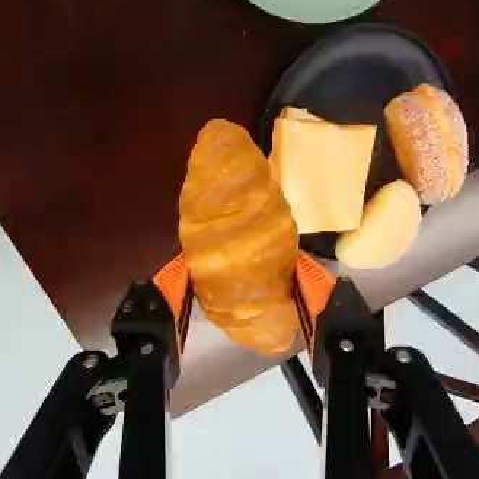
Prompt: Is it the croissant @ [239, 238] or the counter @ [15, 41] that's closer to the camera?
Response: the croissant

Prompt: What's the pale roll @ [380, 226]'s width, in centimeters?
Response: about 6.1 cm

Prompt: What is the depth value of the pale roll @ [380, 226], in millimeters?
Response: about 373 mm

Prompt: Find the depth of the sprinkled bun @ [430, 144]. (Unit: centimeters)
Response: about 35.3 cm

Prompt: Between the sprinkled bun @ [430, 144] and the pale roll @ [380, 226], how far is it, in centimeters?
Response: about 9.6 cm

